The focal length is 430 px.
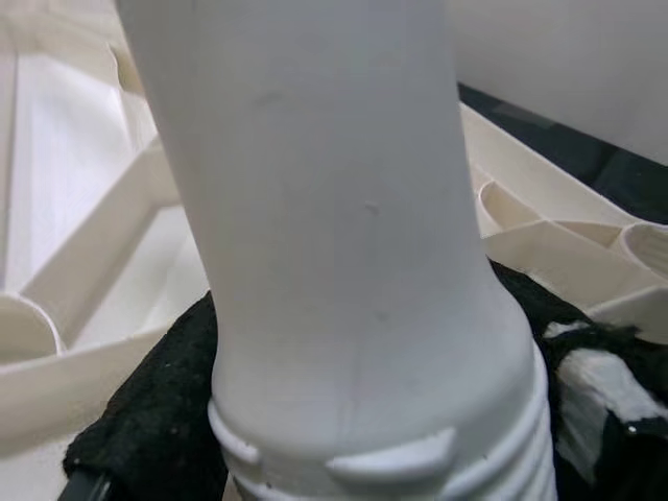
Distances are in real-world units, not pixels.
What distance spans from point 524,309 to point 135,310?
0.144 meters

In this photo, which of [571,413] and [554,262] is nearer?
[571,413]

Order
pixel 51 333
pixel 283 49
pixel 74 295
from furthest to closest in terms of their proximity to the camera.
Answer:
pixel 74 295 → pixel 51 333 → pixel 283 49

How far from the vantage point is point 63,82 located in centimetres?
28.7

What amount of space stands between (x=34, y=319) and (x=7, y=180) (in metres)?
0.124

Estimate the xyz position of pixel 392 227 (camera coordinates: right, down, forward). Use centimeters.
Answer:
(0.7, -0.3, 5.5)

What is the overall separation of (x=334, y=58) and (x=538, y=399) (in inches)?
2.13

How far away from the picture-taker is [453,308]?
2.23 inches

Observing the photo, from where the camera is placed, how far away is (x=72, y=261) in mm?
155

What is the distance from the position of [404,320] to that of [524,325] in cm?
2.1

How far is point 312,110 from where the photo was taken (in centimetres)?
5.5

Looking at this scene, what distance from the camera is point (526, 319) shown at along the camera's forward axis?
0.066 meters

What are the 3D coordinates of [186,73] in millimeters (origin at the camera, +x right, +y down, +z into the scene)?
(-21, -24, 58)

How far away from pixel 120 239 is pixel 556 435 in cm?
17.5

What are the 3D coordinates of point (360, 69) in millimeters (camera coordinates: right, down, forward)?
(3, -23, 55)

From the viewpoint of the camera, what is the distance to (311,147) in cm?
5.6

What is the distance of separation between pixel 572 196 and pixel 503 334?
0.565ft

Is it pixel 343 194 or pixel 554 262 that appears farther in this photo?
pixel 554 262

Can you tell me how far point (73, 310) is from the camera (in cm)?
14.7

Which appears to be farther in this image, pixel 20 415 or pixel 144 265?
pixel 144 265

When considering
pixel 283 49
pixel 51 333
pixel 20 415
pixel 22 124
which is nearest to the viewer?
pixel 283 49

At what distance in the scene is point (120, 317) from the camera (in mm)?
159

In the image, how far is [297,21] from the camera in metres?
0.053
